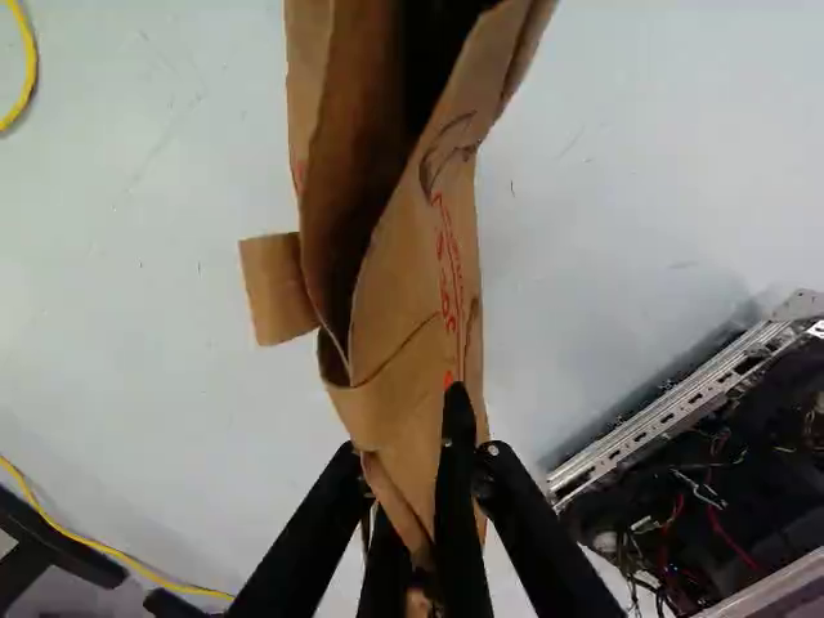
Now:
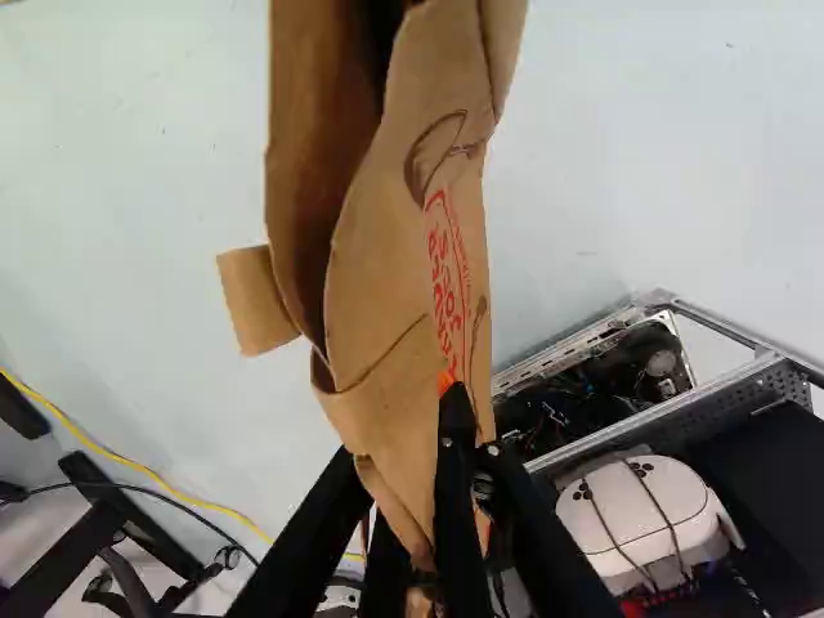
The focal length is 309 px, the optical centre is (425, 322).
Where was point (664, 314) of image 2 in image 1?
[821, 326]
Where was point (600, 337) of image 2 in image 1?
[736, 373]
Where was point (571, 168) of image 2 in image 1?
[642, 165]
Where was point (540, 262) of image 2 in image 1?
[623, 291]
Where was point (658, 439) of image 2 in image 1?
out of view
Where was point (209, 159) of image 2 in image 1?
[198, 281]
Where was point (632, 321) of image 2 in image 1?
[777, 342]
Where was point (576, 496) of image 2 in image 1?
out of view
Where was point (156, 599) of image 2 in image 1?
out of view
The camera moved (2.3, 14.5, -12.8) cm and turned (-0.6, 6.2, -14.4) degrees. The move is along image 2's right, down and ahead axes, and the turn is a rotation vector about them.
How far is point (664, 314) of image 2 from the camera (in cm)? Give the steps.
Same point in image 1: (821, 326)
Lens distortion: too large to triangulate
Depth by eye ≈ 58.6 cm
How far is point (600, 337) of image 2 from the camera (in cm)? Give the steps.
Same point in image 1: (736, 373)
Lens distortion: small
Corrected for the turn = (736, 373) rotated by (0.6, -6.2, 14.4) degrees = (656, 430)
Shift in y = 430 − 337 = 93 px
Pixels from centre = 430 − 322 = 108 px
Depth = (focal length × move down − pixels from centre × move ahead) ÷ shift = (309 × 14.5 − 108 × (-12.8)) ÷ 93 = (4480.5 − (-1382.4)) ÷ 93 = 5862.9 ÷ 93 = 63.0 cm
